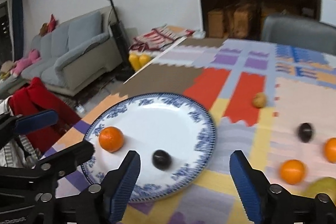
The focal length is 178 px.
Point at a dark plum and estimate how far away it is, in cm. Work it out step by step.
Position in the image: (161, 159)
Edges: (153, 152), (169, 167)
Size in the image = √((169 − 153)² + (167 − 152)²) = 22 px
Real size ≈ 2.8 cm
Distance = focal length × real size / size in the image = 178 × 2.8 / 22 = 22.7 cm
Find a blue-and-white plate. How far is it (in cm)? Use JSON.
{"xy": [159, 114], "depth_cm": 31.1}
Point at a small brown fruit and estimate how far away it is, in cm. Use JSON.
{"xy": [259, 100], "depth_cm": 29.0}
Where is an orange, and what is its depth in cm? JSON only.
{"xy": [111, 139], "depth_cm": 23.9}
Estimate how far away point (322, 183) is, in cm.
13.1
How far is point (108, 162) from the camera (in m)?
0.24
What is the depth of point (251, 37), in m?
1.23
